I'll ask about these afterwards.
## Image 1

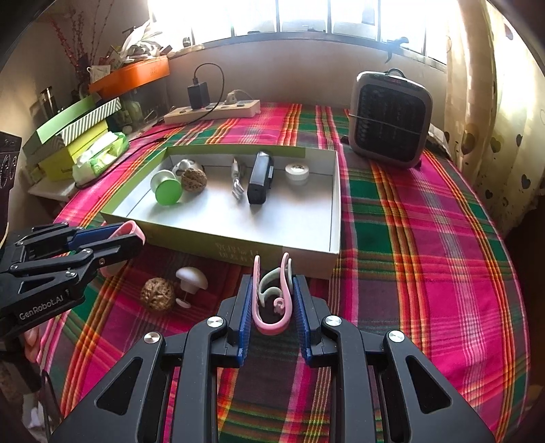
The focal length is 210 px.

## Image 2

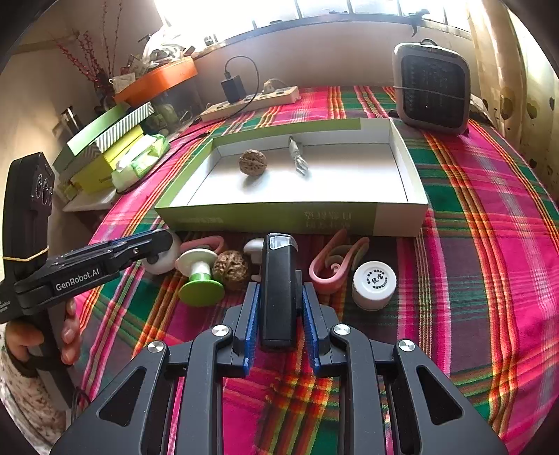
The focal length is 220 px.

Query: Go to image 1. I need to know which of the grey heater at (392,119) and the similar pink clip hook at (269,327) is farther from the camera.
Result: the grey heater
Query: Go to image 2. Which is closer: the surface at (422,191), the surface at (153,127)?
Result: the surface at (422,191)
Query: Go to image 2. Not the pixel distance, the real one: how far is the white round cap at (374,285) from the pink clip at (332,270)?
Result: 2.9 centimetres
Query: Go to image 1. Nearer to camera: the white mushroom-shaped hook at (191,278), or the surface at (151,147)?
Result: the white mushroom-shaped hook at (191,278)
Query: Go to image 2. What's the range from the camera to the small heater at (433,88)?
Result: 17.6 centimetres
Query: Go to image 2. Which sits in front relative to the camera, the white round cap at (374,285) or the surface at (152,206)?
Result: the white round cap at (374,285)
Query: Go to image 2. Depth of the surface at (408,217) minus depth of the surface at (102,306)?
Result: -5.3 centimetres
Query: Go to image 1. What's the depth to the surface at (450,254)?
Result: 15.9 centimetres
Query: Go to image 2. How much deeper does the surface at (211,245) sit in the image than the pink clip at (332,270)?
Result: 3.9 centimetres
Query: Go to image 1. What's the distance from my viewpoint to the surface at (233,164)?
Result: 24.2 centimetres
